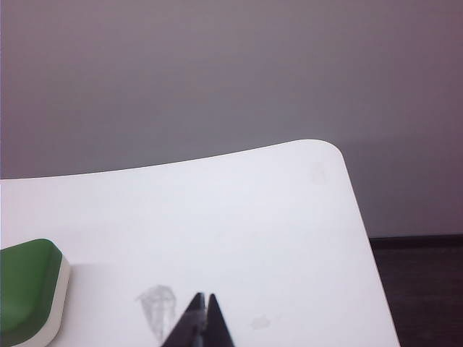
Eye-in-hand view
- Should you shift left or right to be lined up with the mahjong near (30, 290)?
- left
- Guess how far the mahjong near (30, 290) is from the lens. (Unit: inches)
- 11 inches
